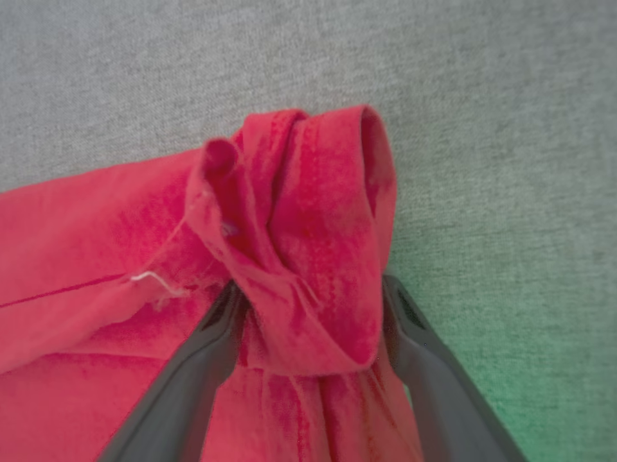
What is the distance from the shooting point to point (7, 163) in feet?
0.470

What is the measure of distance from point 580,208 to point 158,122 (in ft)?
0.446

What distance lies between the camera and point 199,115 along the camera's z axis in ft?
0.371

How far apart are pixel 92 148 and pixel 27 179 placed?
4.2 centimetres

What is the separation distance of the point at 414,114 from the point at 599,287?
6.5 cm

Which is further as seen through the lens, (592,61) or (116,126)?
(116,126)

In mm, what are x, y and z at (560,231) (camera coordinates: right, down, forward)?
(64, 0, 79)

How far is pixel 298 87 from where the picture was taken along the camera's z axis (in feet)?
0.336

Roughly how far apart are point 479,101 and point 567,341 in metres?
0.067

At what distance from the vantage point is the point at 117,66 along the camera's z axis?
0.411ft

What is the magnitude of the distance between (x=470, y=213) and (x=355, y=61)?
5.8 centimetres

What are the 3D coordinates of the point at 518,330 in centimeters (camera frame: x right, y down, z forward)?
(5.5, 2.6, 8.2)

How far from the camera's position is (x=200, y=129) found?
0.113 metres

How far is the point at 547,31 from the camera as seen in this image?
82mm

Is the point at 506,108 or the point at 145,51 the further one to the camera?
the point at 145,51

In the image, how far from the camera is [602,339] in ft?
0.249

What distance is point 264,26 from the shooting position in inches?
4.20

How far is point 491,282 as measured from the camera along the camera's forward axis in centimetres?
8.4

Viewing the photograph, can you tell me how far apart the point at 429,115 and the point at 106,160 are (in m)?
0.121

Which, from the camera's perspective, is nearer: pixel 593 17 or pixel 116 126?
pixel 593 17

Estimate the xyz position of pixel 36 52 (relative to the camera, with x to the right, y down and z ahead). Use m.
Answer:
(-0.130, -0.085, 0.142)
